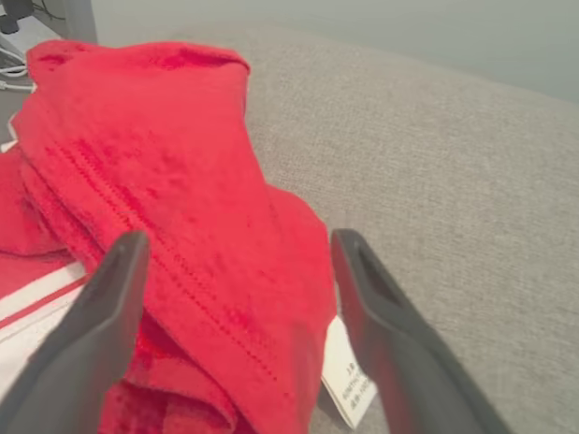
[request] Is it the garment @ (173, 227) or the spot at (355, 248) that's closer to the camera? Answer in JSON.
[reply] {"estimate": "spot at (355, 248)"}
[request] With the spot at (43, 172) as zero, what's the depth of the spot at (100, 74)? Answer in cm. Answer in JSON.
[reply] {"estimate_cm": 4.0}
[request] Which has the lower depth value, the spot at (461, 167) or the spot at (64, 94)? Answer in JSON.
[reply] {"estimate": "spot at (64, 94)"}
[request] Depth to the spot at (443, 9), please. Answer in cm. Answer in JSON.
[reply] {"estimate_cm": 58.5}
